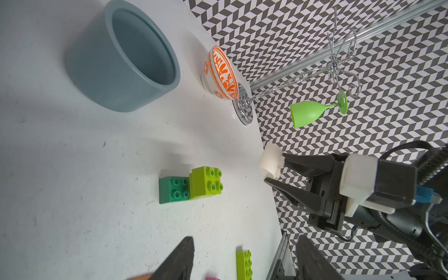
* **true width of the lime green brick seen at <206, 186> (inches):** 1.7
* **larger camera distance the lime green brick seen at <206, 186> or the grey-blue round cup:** lime green brick
